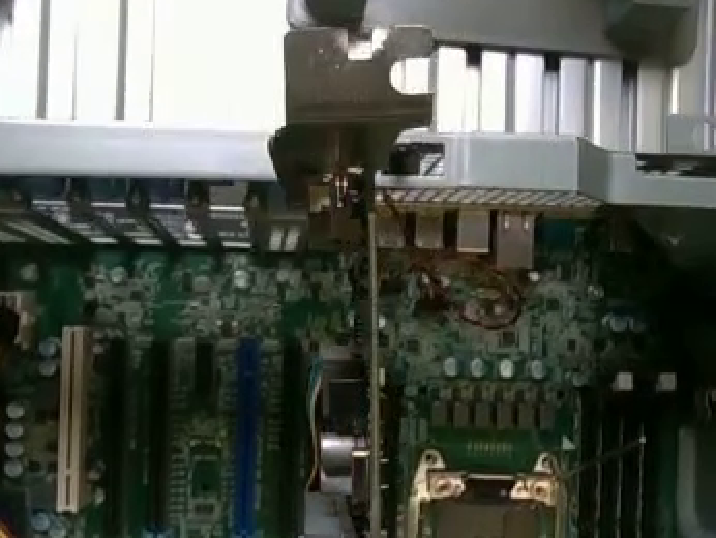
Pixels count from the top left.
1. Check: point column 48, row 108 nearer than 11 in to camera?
no
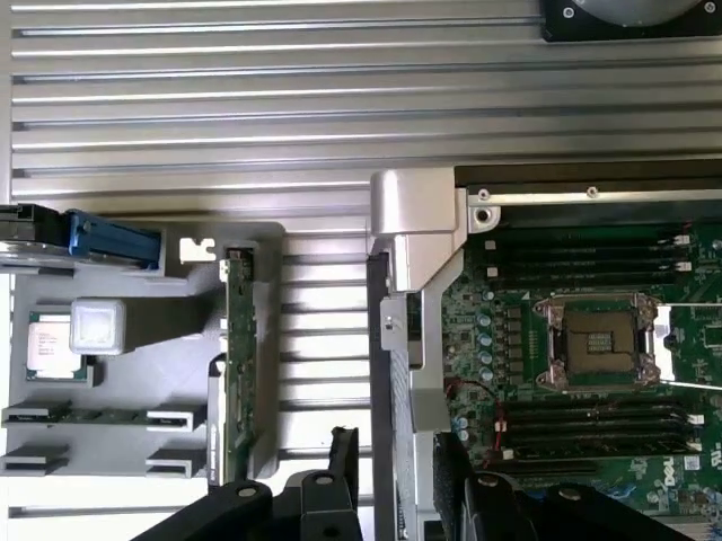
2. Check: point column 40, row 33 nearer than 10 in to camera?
no
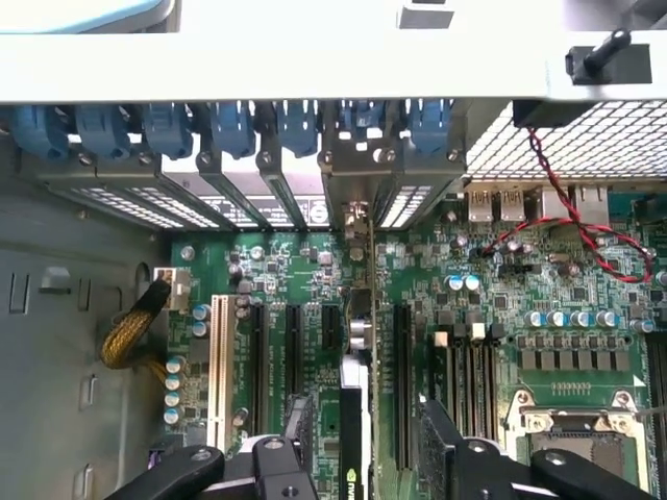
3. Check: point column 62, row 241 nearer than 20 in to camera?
yes
